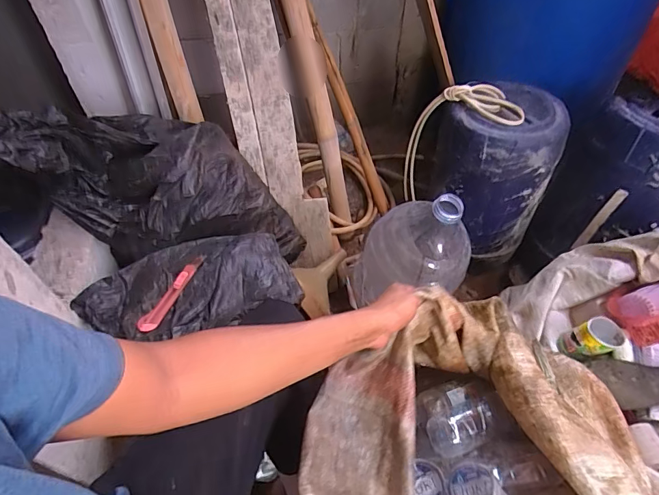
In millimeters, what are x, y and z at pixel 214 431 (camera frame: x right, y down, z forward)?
(-146, 232, 538)

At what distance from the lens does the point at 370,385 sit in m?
0.578

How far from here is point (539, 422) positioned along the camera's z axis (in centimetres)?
56.8

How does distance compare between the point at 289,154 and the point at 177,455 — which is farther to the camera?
the point at 289,154

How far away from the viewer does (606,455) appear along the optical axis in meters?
0.526

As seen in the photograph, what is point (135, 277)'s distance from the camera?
33.72 inches

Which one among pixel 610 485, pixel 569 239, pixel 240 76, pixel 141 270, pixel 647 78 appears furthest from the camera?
pixel 647 78

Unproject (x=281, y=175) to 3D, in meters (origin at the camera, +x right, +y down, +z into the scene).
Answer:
(-0.128, -0.192, 1.129)

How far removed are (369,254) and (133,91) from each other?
729 millimetres

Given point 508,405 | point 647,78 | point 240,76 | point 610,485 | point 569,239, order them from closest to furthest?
point 610,485 < point 508,405 < point 240,76 < point 569,239 < point 647,78

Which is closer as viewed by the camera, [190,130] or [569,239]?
[190,130]

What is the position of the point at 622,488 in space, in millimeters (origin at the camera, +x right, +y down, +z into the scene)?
(340, 280, 494)

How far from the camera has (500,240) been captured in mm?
1211

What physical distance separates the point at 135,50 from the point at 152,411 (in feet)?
2.972

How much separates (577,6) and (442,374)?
112.8 centimetres

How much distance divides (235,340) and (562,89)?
1313mm

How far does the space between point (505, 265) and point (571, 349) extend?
19.20 inches

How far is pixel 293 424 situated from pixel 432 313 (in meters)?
0.375

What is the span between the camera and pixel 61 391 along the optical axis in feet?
0.880

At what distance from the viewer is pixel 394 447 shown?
540mm

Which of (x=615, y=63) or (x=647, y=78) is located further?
(x=647, y=78)

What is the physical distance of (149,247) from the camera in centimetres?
88.1

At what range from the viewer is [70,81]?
1074 mm
